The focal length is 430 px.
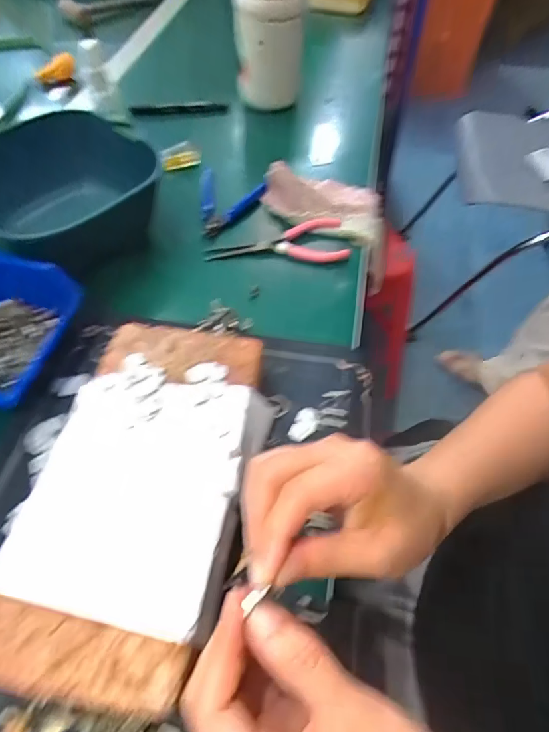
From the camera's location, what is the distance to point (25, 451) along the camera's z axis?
0.315 metres

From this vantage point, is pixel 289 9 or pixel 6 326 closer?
pixel 6 326

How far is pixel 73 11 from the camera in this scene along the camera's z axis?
0.806m

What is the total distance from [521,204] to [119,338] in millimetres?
1687

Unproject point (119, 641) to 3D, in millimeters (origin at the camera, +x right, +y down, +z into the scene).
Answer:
(-77, 138, 216)

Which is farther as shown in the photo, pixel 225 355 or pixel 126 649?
pixel 225 355

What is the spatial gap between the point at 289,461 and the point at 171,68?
4.173 feet

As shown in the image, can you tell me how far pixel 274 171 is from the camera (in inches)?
18.54

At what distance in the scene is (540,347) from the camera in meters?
1.079

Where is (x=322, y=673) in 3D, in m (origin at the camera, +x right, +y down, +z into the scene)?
(0.019, 0.121, 0.170)

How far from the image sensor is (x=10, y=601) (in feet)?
0.736

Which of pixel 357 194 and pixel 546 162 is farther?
pixel 546 162

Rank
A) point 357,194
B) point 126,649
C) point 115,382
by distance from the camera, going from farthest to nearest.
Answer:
point 357,194 > point 115,382 > point 126,649

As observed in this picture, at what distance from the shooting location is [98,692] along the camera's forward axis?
205 mm

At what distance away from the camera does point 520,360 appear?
1.139 m

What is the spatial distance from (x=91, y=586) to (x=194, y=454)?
0.089 meters

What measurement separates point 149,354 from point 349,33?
104.5cm

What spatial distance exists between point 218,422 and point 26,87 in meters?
0.698

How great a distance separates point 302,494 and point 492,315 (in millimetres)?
1302

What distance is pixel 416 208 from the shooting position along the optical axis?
7.036ft

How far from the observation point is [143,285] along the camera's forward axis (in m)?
0.520

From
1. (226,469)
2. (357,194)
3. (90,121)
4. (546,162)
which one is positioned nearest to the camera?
(226,469)

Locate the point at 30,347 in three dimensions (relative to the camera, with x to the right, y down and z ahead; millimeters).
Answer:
(-202, -16, 358)
